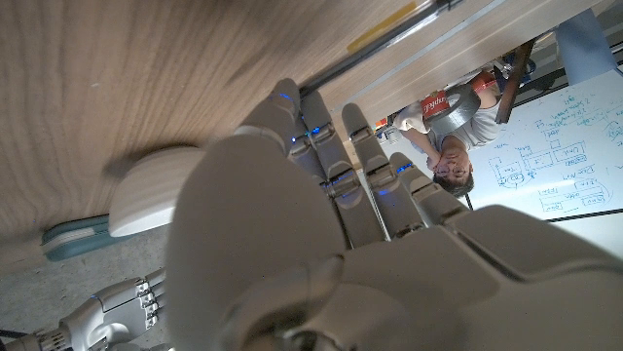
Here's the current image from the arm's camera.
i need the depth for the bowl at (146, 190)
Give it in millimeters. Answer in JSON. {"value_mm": 192}
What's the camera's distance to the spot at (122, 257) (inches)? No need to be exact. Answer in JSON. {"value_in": 31}
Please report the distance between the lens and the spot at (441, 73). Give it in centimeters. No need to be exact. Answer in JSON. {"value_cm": 36}
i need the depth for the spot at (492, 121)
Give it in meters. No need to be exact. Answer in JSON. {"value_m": 1.06}
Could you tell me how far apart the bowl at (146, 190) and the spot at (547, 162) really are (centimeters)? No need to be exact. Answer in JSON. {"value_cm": 211}
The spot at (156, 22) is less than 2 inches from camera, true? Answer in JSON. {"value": false}
